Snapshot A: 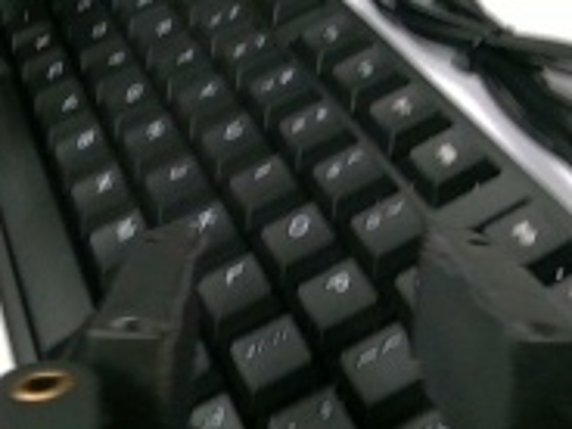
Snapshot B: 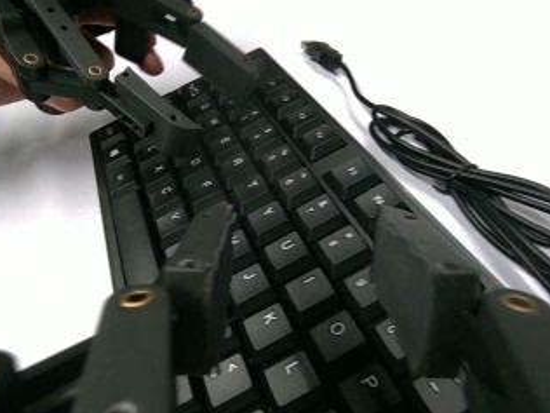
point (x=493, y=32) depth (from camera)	237 millimetres
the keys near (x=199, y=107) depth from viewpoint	224 millimetres
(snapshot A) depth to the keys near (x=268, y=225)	167 millimetres
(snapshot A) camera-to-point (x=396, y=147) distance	173 millimetres
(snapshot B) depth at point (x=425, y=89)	219 millimetres
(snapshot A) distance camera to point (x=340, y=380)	140 millimetres
